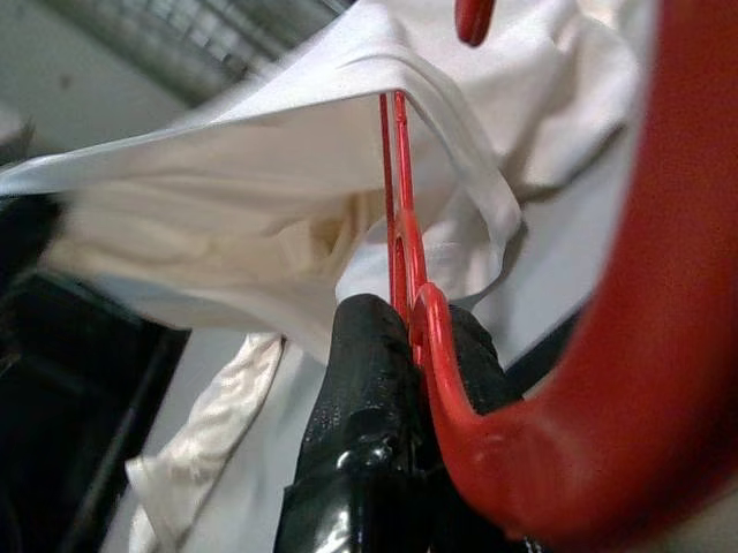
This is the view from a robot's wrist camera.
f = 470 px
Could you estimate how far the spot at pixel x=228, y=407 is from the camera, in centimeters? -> 39.6
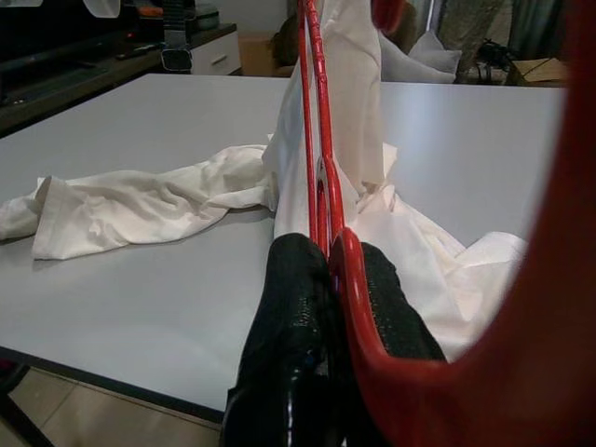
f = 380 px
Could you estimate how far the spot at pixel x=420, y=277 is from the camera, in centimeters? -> 25.4
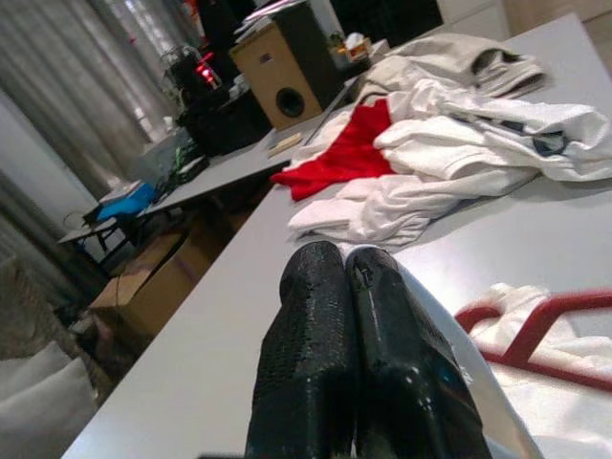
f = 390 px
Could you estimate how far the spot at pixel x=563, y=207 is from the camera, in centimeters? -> 45.0
